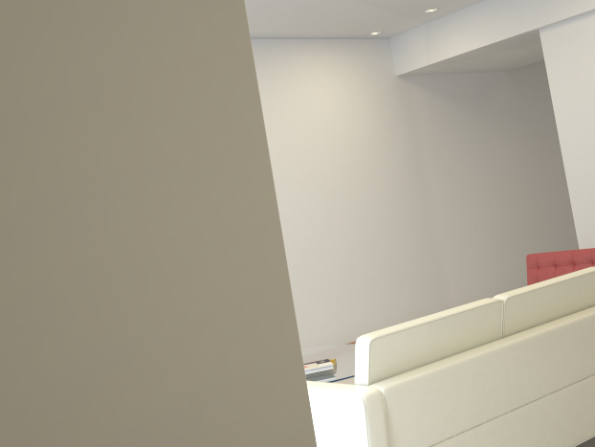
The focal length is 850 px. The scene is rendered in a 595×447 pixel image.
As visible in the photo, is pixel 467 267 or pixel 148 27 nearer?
pixel 148 27

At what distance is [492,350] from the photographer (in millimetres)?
3509

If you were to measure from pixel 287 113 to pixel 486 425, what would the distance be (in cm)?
522

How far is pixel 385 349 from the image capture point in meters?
3.27

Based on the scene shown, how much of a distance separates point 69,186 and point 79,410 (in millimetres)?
242

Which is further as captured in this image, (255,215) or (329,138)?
(329,138)

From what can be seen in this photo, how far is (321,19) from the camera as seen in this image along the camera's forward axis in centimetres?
782

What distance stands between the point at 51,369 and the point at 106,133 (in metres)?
0.27

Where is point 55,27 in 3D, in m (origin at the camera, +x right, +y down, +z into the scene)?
(-0.27, -0.22, 0.96)

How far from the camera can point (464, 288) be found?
9.49 metres

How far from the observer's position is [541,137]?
415 inches

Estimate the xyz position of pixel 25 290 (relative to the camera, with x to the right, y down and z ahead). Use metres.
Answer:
(-0.29, 0.07, 0.92)

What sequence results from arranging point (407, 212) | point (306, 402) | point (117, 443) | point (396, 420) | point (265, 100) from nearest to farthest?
point (117, 443) → point (306, 402) → point (396, 420) → point (265, 100) → point (407, 212)

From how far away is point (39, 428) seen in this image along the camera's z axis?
0.92m

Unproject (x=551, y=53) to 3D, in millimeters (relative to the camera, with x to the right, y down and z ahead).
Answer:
(2347, -1571, 7601)

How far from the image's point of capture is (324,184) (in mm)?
8502

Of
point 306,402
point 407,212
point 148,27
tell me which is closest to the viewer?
point 148,27

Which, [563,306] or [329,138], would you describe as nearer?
[563,306]

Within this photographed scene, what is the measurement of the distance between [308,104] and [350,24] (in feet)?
2.97

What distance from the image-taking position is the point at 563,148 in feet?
25.1

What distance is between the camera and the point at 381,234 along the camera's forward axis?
887 centimetres

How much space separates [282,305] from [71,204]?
302 mm

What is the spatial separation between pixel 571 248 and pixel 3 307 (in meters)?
10.5
